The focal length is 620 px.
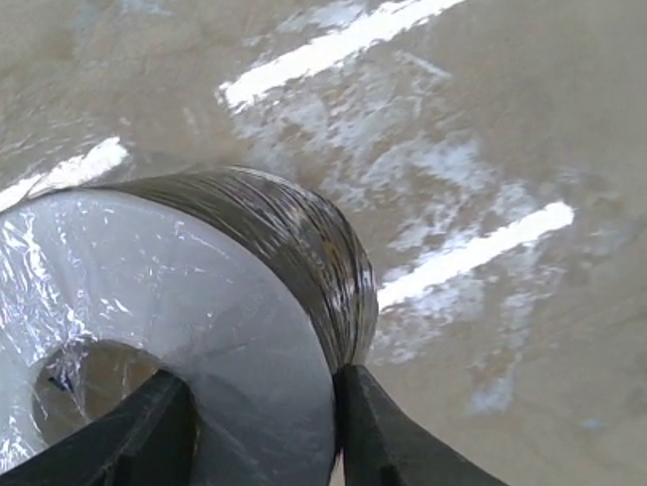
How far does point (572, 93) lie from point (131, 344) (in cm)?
20.4

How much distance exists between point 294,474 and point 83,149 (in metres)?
0.165

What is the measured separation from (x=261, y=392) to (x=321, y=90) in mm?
150

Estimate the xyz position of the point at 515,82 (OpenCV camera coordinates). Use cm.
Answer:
(7.5, -6.3, 24.9)

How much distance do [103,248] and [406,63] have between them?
160 millimetres

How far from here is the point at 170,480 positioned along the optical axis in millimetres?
101

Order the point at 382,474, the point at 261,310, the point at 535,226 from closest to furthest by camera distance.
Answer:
the point at 382,474 < the point at 261,310 < the point at 535,226

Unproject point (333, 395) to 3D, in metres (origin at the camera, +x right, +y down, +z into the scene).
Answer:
(0.002, 0.031, 0.123)

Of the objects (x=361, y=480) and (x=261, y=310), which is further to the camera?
(x=261, y=310)

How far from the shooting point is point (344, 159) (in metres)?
0.248

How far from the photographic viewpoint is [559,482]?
277 mm

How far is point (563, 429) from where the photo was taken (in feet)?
0.896

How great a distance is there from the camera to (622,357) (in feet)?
0.888

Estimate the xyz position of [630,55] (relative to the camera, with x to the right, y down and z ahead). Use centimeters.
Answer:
(12.1, -7.4, 25.2)

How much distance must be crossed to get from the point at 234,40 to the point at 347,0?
0.149ft

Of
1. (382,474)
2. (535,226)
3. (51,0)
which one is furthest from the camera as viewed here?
(535,226)

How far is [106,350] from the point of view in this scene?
12.6 cm

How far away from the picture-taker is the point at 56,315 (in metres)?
0.126

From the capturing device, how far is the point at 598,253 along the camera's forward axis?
0.861 feet

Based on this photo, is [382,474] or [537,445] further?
[537,445]

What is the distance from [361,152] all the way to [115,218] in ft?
0.462

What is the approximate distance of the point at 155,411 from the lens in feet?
0.333

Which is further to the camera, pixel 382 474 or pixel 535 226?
pixel 535 226
